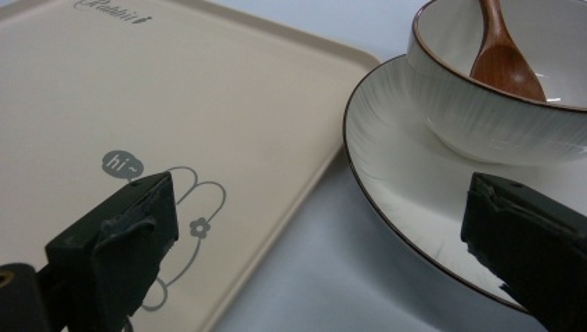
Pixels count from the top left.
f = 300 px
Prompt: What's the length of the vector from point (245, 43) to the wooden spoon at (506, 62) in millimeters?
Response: 202mm.

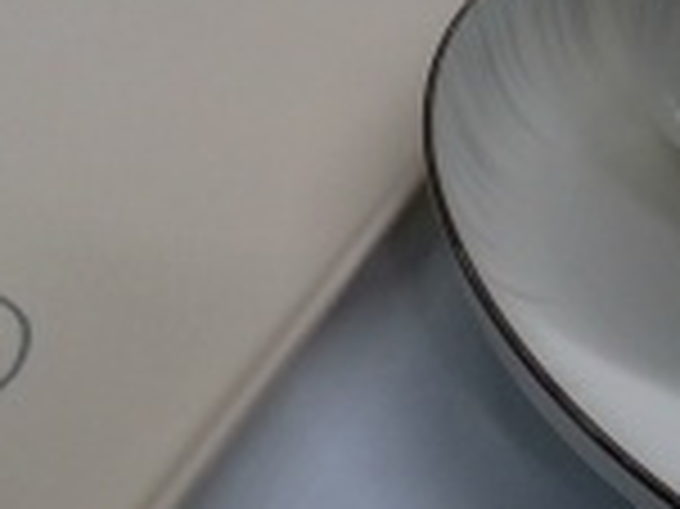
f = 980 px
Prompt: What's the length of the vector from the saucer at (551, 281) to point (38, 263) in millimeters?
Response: 96mm.

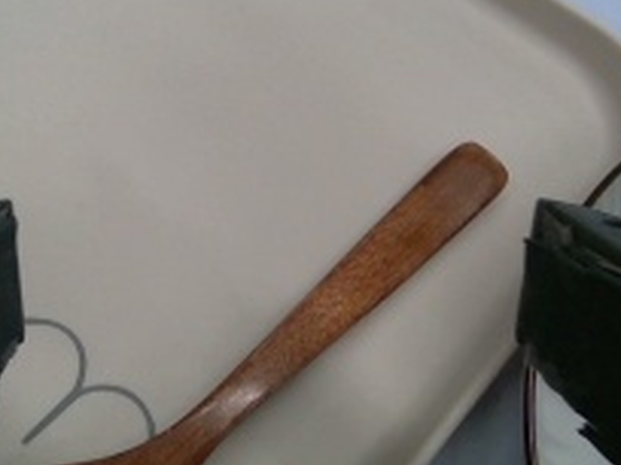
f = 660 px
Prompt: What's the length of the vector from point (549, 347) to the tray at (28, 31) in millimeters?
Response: 162mm.

